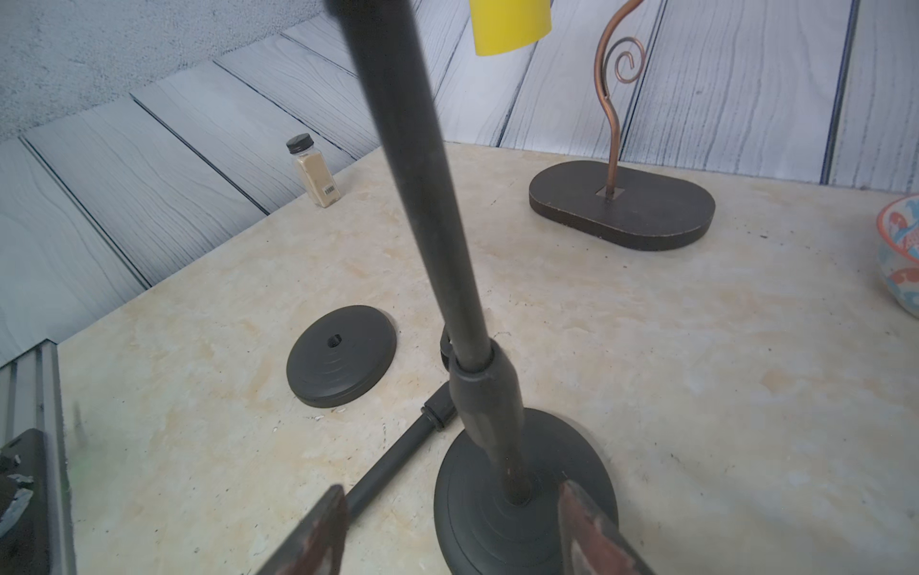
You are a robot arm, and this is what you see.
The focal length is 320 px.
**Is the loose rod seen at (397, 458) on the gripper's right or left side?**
Left

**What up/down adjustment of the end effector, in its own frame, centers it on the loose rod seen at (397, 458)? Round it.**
Down 0.11 meters

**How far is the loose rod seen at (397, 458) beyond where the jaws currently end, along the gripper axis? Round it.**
Roughly 0.10 meters

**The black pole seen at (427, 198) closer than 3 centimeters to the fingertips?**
No

